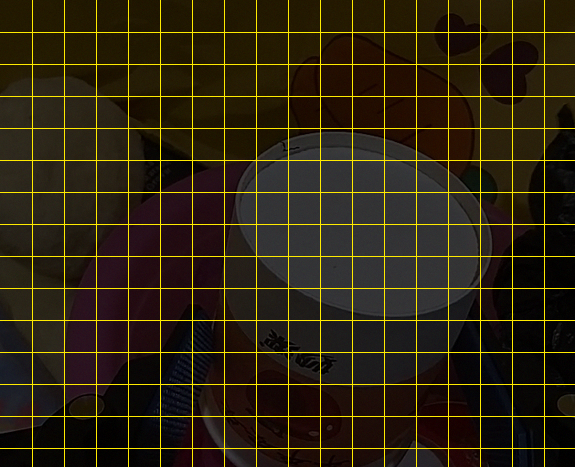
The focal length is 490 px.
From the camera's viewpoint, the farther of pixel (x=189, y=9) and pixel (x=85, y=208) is pixel (x=189, y=9).
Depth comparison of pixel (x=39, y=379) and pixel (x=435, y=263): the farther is pixel (x=39, y=379).
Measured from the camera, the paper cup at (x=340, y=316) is 8 cm away.
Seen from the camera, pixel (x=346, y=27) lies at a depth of 34 cm.
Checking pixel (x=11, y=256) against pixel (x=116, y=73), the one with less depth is pixel (x=11, y=256).
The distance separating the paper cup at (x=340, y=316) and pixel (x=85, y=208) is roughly 25 cm.
